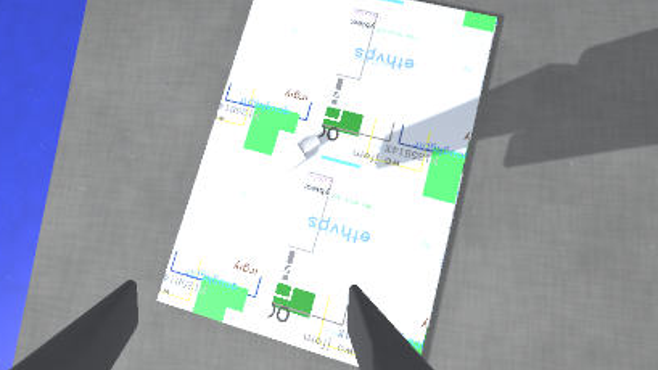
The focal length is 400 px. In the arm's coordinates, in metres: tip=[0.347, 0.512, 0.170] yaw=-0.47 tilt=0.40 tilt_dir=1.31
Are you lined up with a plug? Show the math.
Plug: at (293, 155)
Where the gripper would land: (273, 279)
Gap right in the picture ~ 0.012 m
Gap up in the picture ~ 0.075 m
Picture right, in the arm's axes = (cos(yaw), sin(yaw)) = (cos(-0.47), sin(-0.47)) = (0.892, -0.453)
Picture up, in the arm's axes = (-sin(yaw), cos(yaw)) = (0.453, 0.892)
Move = gap right * picture right + gap up * picture up = 0.012 * (0.892, -0.453) + 0.075 * (0.453, 0.892) = (0.045, 0.061) m
Target = tip + move = (0.347, 0.512) + (0.045, 0.061) = (0.392, 0.573) m
Length of the move = sqrt(0.045**2 + 0.061**2) = 0.076 m
Lined up (within 0.02 m)? 0.076 >= 0.02, so no
